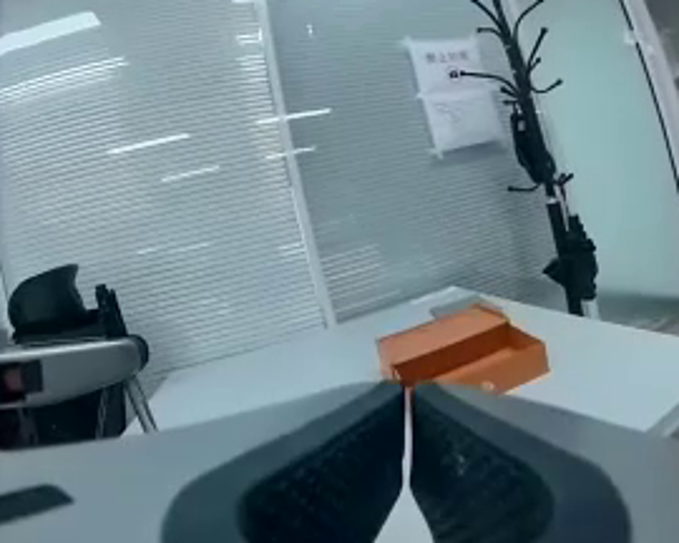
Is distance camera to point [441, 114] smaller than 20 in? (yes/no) no
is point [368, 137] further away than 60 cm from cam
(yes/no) yes
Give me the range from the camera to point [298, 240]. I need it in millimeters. ~1286 mm
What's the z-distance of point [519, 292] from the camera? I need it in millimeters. ~1442 mm
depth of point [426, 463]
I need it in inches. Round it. ~4 in
